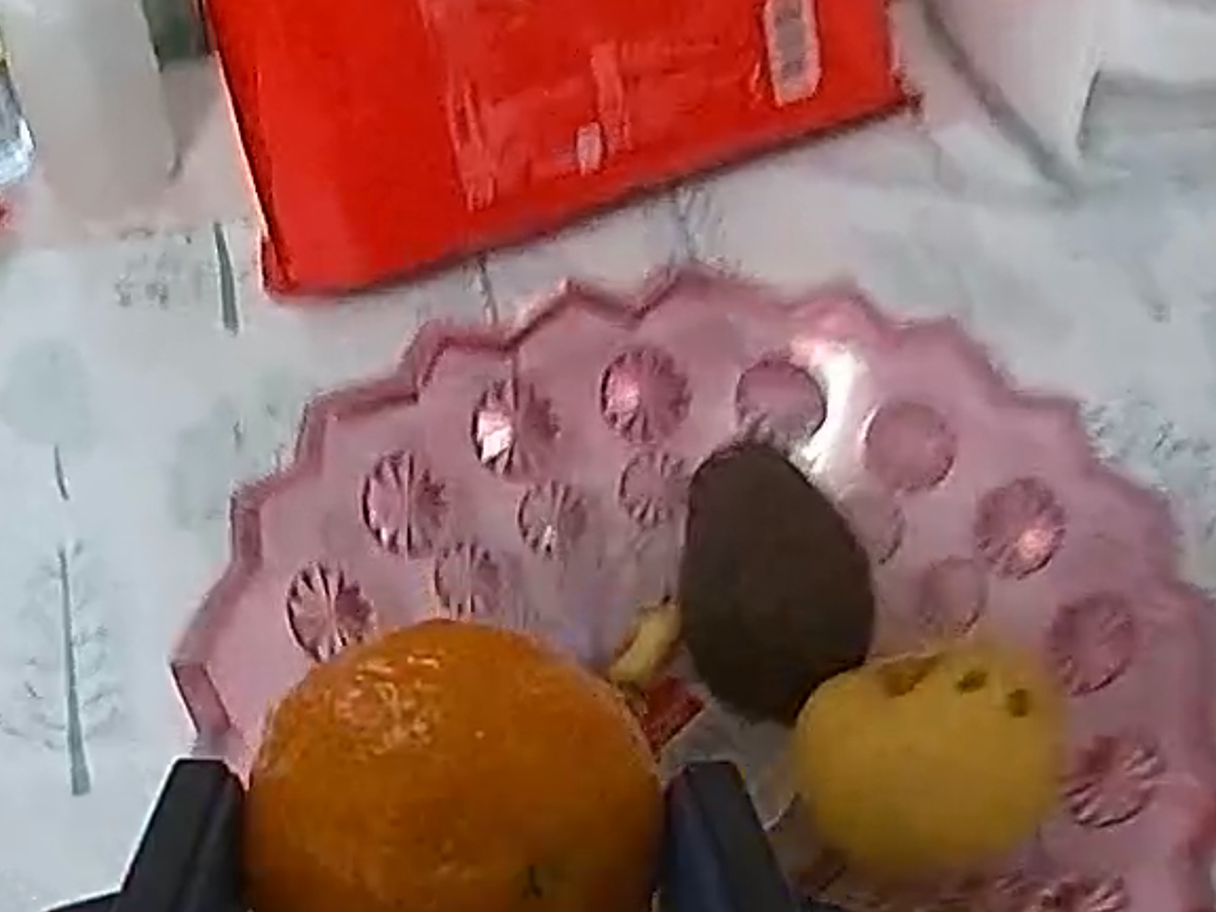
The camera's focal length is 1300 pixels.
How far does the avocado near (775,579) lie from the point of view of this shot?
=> 0.347 m
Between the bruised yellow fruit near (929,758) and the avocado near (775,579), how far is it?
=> 0.073 m
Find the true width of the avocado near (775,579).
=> 0.057 m
